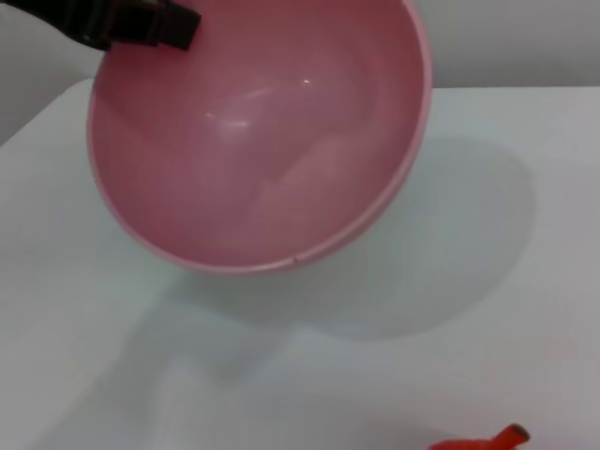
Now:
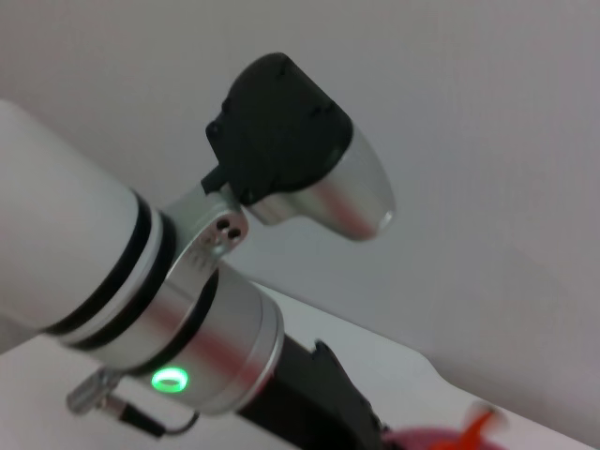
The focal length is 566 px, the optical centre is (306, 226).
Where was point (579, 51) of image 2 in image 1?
out of view
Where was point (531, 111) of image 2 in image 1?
out of view
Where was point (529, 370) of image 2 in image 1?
[470, 30]
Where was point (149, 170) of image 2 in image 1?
out of view
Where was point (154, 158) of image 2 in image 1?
out of view
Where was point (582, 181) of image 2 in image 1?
out of view
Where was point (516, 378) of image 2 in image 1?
[459, 48]
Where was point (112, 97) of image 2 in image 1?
out of view
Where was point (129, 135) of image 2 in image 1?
out of view
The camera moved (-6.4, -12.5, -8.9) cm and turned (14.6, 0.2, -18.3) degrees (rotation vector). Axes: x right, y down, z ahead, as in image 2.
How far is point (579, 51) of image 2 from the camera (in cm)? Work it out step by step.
Match in image 1: out of view, so can't triangulate
Depth by eye ~ 37.6 cm
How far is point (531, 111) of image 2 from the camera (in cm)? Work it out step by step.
Match in image 1: out of view, so can't triangulate
Depth by eye ~ 41.5 cm
